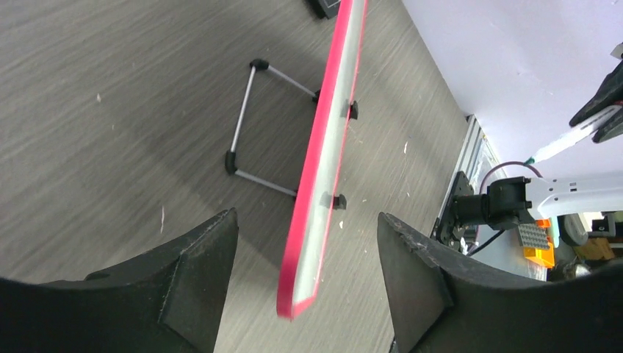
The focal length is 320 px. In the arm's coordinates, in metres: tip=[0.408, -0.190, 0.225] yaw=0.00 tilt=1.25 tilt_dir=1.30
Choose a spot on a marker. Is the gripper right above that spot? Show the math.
Marker: at (582, 130)
Going straight down, the gripper lands at: (306, 216)
Error right in the image ≈ 0.174 m
Error up in the image ≈ 0.065 m
Image right, in the arm's axes = (cos(yaw), sin(yaw)) = (cos(0.00), sin(0.00)) = (1.000, 0.000)
Image up, in the arm's axes = (-sin(yaw), cos(yaw)) = (0.000, 1.000)
Move = error right × image right + error up × image up = 0.174 × (1.000, 0.000) + 0.065 × (0.000, 1.000) = (0.174, 0.065) m
New position = tip + move = (0.408, -0.190) + (0.174, 0.065) = (0.582, -0.125) m
Distance to move = √(0.174² + 0.065²) = 0.186 m
Lined up (within 0.02 m)? 0.186 ≥ 0.02, so no
